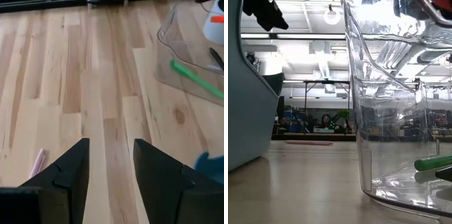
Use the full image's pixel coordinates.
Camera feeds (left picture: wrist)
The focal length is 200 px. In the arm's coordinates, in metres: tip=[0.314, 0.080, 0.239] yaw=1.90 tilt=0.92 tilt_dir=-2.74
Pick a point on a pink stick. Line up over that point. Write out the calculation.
Pink stick: pixel (38, 163)
Where the gripper would land: (117, 209)
Gap right in the image: about -0.139 m
Gap up in the image: about 0.077 m
Image right, in the arm's axes = (cos(yaw), sin(yaw)) = (cos(1.90), sin(1.90)) = (-0.323, 0.946)
Image up, in the arm's axes = (-sin(yaw), cos(yaw)) = (-0.946, -0.323)
Move = gap right * image right + gap up * image up = -0.139 * (-0.323, 0.946) + 0.077 * (-0.946, -0.323) = (-0.028, -0.156) m
Target = tip + move = (0.314, 0.080) + (-0.028, -0.156) = (0.286, -0.076) m
Length of the move = sqrt((-0.028)^2 + (-0.156)^2) = 0.158 m
Lined up already (within 0.02 m)? 0.158 >= 0.02, so no
